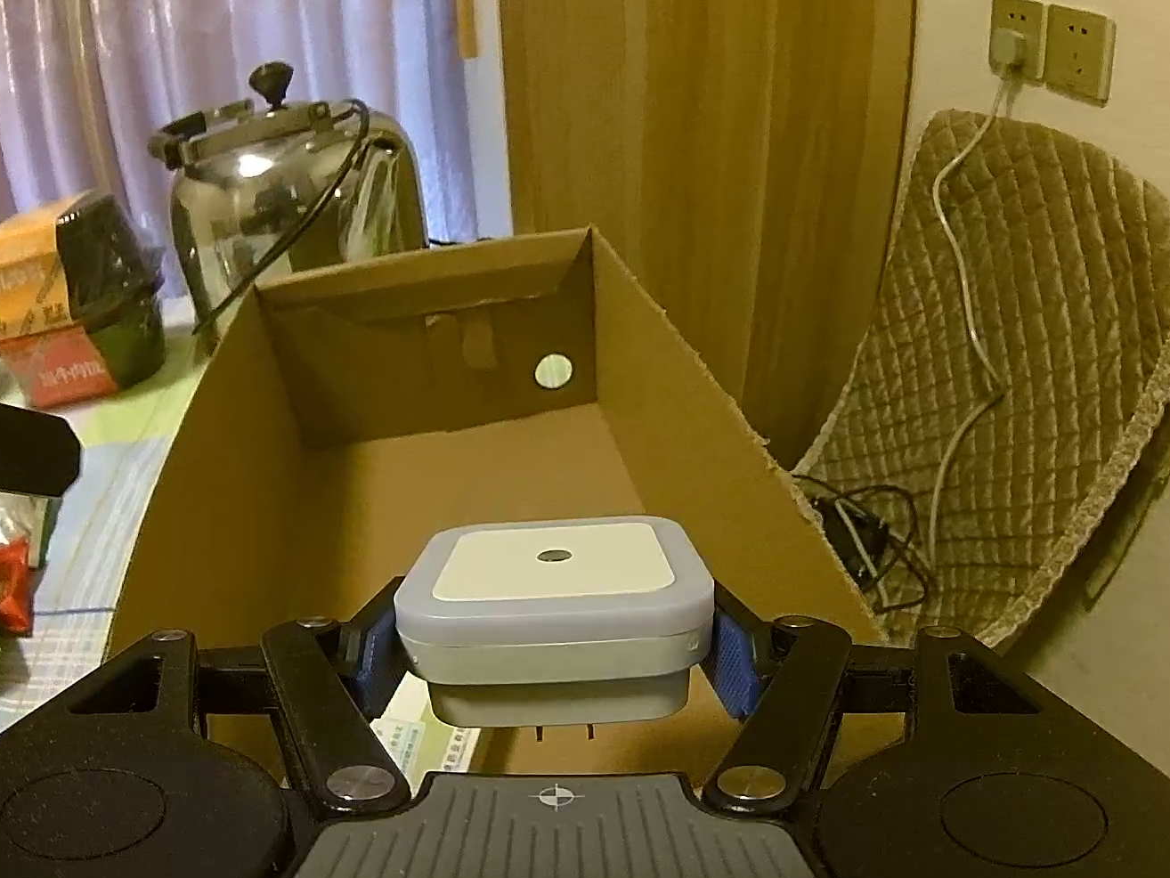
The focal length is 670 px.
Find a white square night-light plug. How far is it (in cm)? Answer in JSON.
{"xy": [556, 606], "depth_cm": 10.2}
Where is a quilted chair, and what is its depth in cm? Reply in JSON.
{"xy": [1028, 385], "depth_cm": 50.0}
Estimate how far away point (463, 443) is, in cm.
43.3
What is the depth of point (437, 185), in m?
1.446
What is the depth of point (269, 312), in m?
0.367
